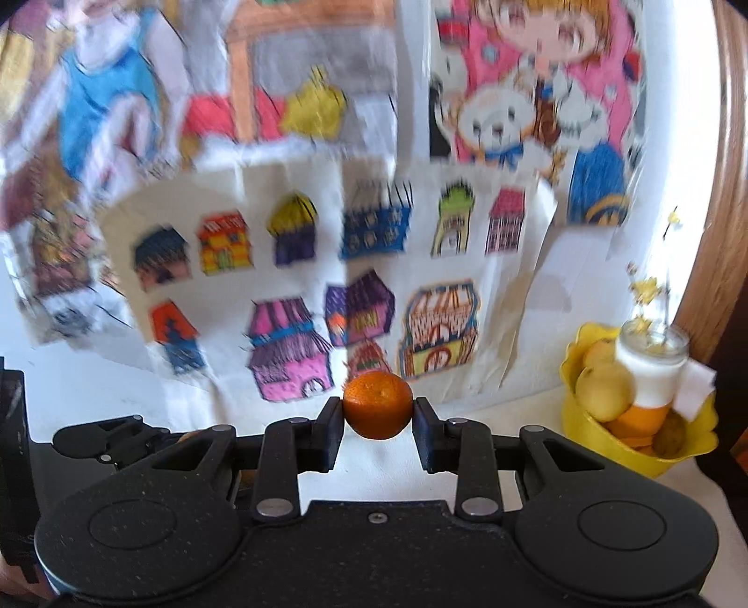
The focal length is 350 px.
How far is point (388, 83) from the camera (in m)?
0.201
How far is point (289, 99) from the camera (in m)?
0.193
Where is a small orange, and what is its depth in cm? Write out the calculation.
Pixel: (377, 400)
Endpoints: (343, 405), (412, 405)
Apparent size = 412 - 343 = 69 px
Physical size ~ 2.7 cm
Depth = focal length * physical size / apparent size = 350 * 2.7 / 69 = 13.7 cm
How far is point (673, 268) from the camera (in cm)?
31.0
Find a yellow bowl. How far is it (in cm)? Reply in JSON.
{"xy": [583, 429], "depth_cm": 29.1}
